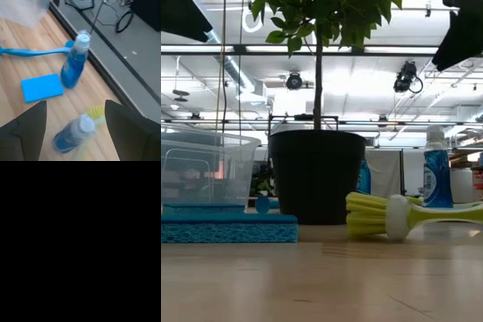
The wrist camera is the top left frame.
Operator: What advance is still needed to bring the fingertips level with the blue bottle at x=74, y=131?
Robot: 8.0 cm or so.
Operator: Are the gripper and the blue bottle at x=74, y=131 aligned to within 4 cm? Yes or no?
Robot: no
